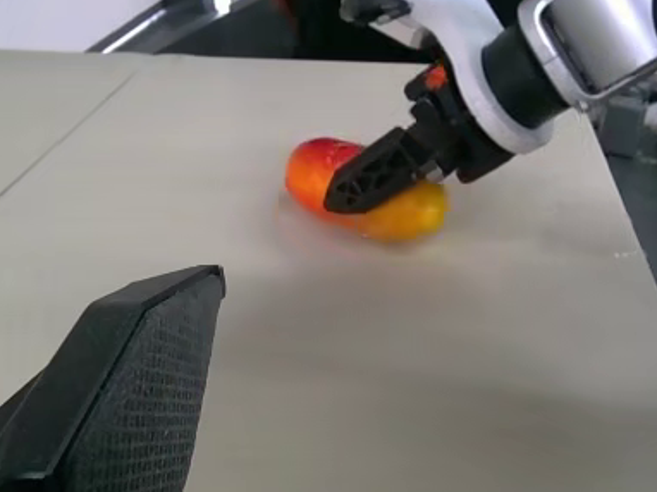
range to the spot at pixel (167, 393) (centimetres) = 8.1
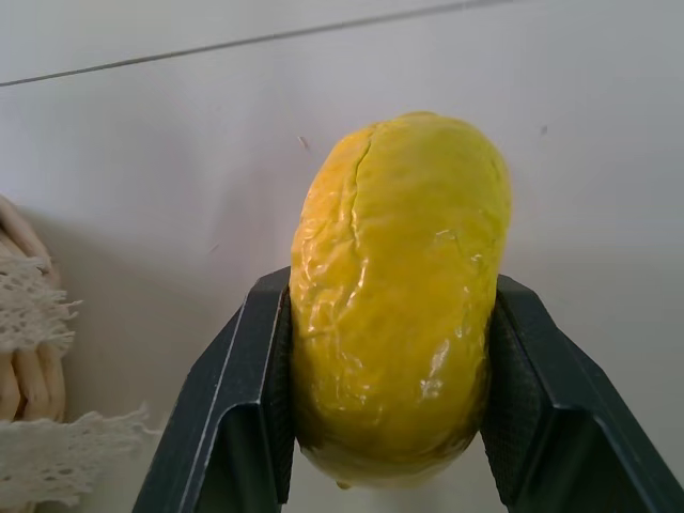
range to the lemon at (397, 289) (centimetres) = 6.2
